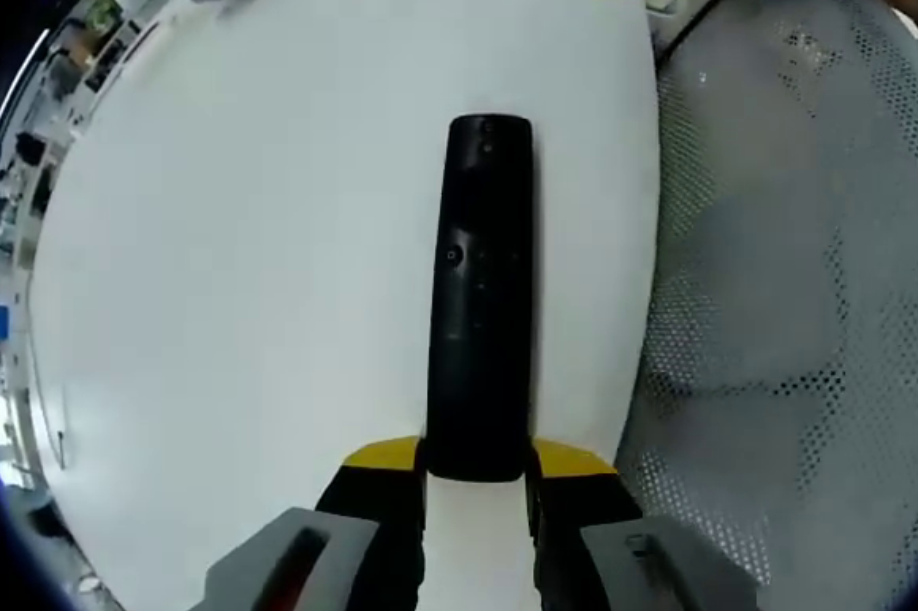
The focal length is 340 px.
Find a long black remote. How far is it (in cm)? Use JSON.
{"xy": [477, 442], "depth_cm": 10.6}
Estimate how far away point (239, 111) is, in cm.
17.4
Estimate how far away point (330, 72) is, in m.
0.173
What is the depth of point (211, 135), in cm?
17.2
